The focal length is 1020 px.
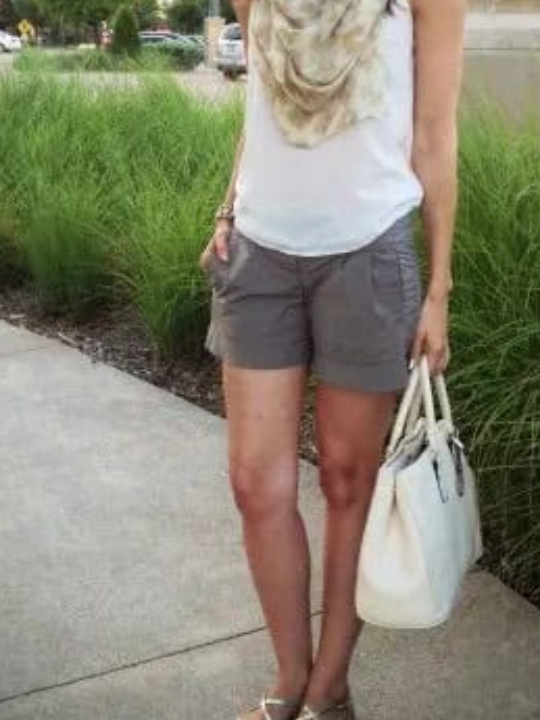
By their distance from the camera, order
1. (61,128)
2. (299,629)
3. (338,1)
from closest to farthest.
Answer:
(338,1)
(299,629)
(61,128)

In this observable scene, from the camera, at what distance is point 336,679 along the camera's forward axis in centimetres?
211

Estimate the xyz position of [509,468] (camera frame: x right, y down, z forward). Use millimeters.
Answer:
(615, 277, 2630)

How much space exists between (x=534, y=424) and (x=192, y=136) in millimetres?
3889

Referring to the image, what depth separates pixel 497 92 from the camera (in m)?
6.43

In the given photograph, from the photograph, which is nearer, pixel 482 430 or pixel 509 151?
pixel 482 430

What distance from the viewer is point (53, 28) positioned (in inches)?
2606

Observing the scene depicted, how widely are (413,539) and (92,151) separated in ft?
16.1

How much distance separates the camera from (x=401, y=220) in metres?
1.89

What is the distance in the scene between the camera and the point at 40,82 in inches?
312

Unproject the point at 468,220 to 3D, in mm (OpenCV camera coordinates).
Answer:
(619, -436, 3145)

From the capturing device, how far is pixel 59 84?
782cm

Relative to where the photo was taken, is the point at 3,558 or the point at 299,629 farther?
the point at 3,558

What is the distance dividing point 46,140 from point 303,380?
468 centimetres

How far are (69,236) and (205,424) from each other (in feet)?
5.13

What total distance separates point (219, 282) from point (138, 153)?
4.24 meters

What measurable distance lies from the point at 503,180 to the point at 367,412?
4.98 feet

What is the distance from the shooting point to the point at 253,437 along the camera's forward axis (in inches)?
78.8

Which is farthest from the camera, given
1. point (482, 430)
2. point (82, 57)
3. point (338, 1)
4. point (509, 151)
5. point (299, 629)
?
point (82, 57)

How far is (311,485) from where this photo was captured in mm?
3283

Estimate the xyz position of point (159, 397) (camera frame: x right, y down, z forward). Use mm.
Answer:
(-428, 143, 3995)

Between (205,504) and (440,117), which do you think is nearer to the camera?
(440,117)

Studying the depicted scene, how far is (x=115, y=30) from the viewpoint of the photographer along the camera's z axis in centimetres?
2629
